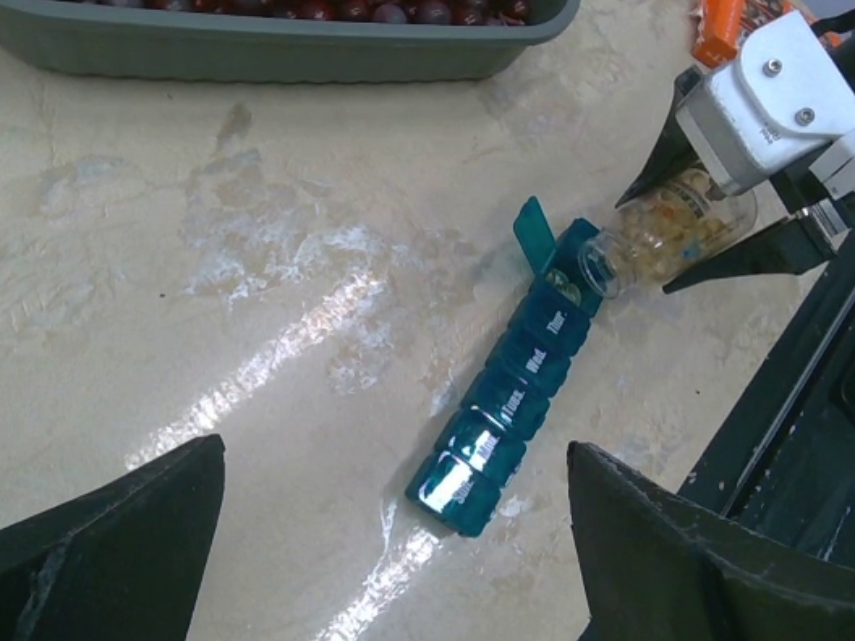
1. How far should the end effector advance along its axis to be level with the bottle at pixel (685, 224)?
about 18.9 cm
